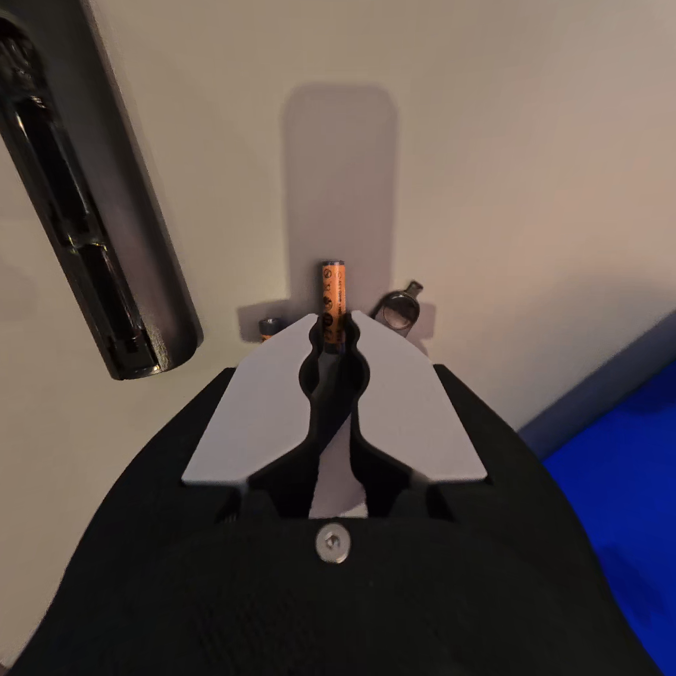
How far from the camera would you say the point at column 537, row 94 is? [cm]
12.2 cm

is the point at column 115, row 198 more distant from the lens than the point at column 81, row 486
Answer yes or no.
No

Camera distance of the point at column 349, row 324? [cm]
12.1 cm

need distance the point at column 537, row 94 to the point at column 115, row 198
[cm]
17.4 cm

